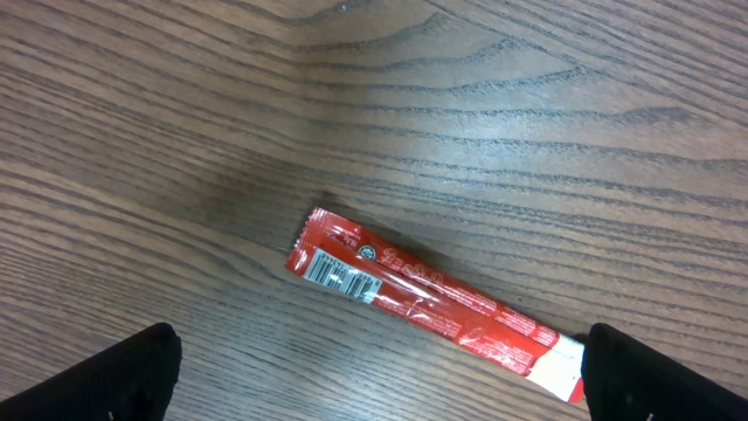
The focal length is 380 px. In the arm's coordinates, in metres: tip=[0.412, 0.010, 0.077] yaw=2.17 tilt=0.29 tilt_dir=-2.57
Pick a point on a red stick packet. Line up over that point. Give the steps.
Red stick packet: at (323, 261)
Spot straight below the gripper: (371, 260)
Offset right in the image ≈ -0.022 m
Offset up in the image ≈ -0.001 m
Image right, in the arm's axes = (cos(yaw), sin(yaw)) = (cos(2.17), sin(2.17)) = (-0.564, 0.826)
Image up, in the arm's axes = (-sin(yaw), cos(yaw)) = (-0.826, -0.564)
Move = offset right × image right + offset up × image up = -0.022 × (-0.564, 0.826) + (-0.001) × (-0.826, -0.564) = (0.013, -0.018) m
New position = tip + move = (0.412, 0.010) + (0.013, -0.018) = (0.425, -0.008) m
Length of the move = √(0.013² + (-0.018)²) = 0.022 m
Lined up before the move (within 0.02 m)? 0.022 ≥ 0.02, so no
